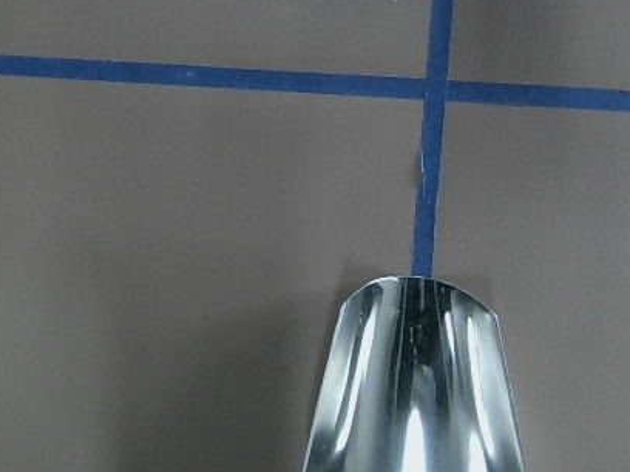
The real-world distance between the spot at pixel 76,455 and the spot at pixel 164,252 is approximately 10.9 centimeters.
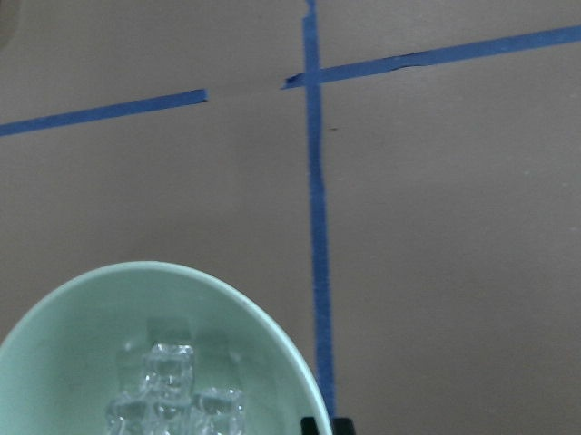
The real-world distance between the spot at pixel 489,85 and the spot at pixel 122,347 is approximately 24.3 centimeters.
